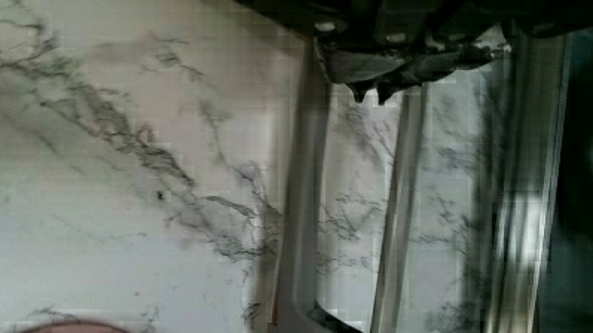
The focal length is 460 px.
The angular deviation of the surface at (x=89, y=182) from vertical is 90°.
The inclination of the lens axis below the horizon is 58°.
